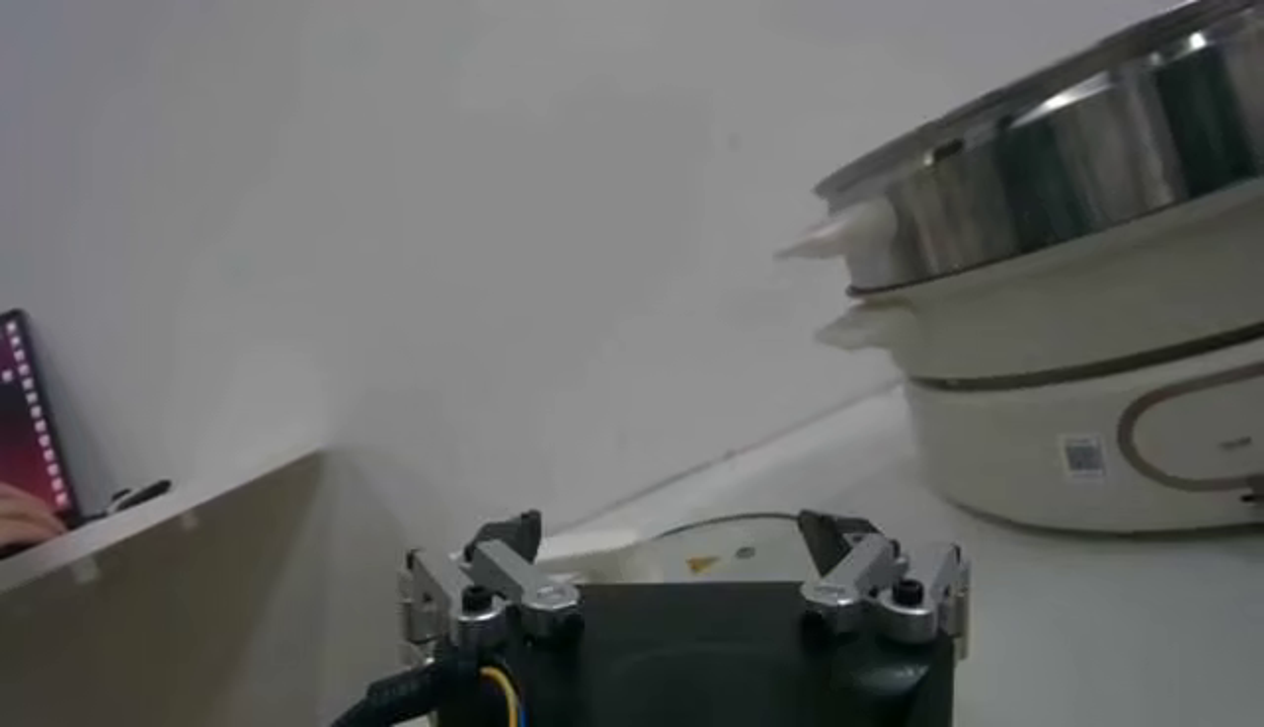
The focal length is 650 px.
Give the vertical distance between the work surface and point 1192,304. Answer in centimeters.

Measured up from the work surface, point 1192,304 is at 11.5 cm.

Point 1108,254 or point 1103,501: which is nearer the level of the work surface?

Of point 1108,254 and point 1103,501, point 1103,501 is lower.

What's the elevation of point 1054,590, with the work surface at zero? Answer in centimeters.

Measured up from the work surface, point 1054,590 is at 0.0 cm.

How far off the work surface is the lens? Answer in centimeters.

The camera is 19.9 cm above the work surface.

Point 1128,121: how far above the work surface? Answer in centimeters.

Relative to the work surface, the height of point 1128,121 is 19.2 cm.

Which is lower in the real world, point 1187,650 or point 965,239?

The one that's lower is point 1187,650.

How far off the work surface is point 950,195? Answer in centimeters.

Point 950,195 is 19.0 cm above the work surface.

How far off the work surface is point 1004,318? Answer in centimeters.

Relative to the work surface, the height of point 1004,318 is 12.7 cm.

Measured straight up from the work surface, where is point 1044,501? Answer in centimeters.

Measured up from the work surface, point 1044,501 is at 3.4 cm.

